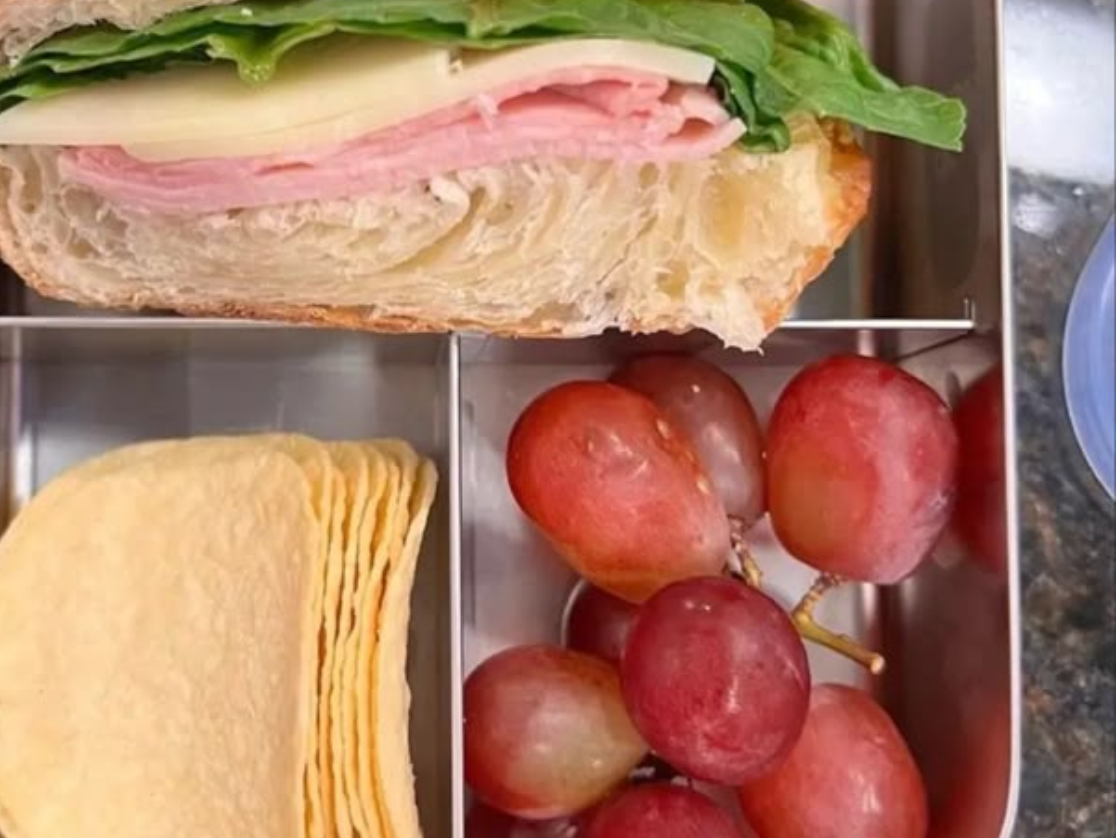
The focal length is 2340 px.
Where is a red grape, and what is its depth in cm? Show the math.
Position in the image: (860, 469)
Endpoints: (849, 357), (871, 582)
Size in the image = sqrt((871 - 849)^2 + (582 - 357)^2) = 226 px
Physical size: about 2.7 cm
Depth = focal length * physical size / size in the image = 2340 * 2.7 / 226 = 28.0 cm
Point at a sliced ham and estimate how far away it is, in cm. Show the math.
Position in the image: (433, 147)
Endpoints: (65, 175), (723, 108)
Size in the image = sqrt((723 - 65)^2 + (175 - 108)^2) = 661 px
Physical size: about 7.2 cm
Depth = focal length * physical size / size in the image = 2340 * 7.2 / 661 = 25.5 cm
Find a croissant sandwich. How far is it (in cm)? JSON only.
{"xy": [418, 69], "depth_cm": 25.0}
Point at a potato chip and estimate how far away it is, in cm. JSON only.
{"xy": [208, 680], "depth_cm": 28.4}
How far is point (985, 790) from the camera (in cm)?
27.8
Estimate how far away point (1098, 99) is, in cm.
30.7
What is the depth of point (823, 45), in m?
0.264
